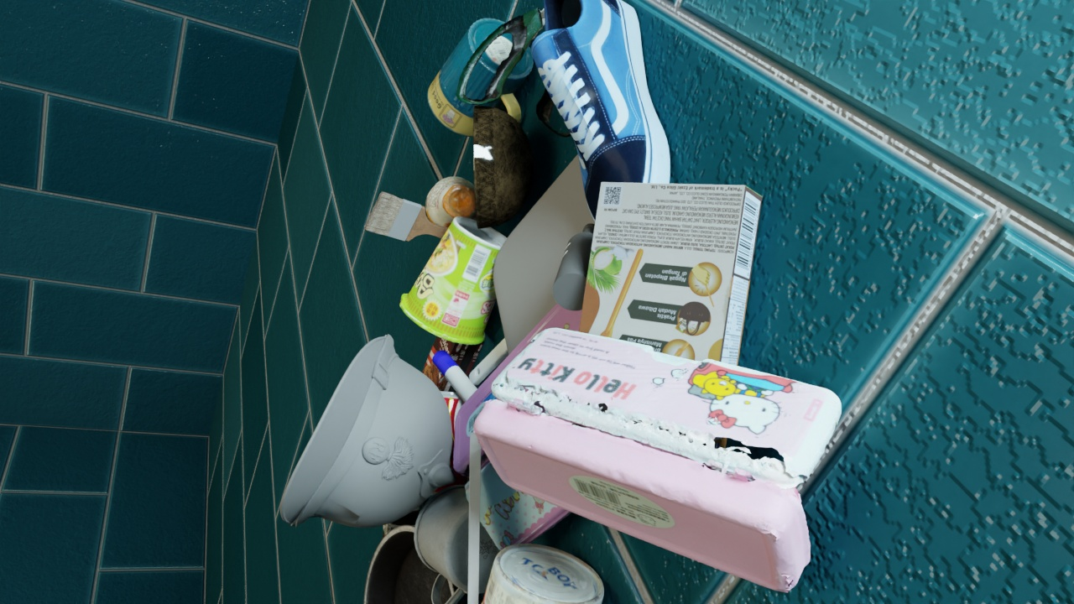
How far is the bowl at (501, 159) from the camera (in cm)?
76.9
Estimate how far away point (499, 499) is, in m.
0.591
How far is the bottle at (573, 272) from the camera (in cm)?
58.4
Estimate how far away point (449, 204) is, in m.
0.830
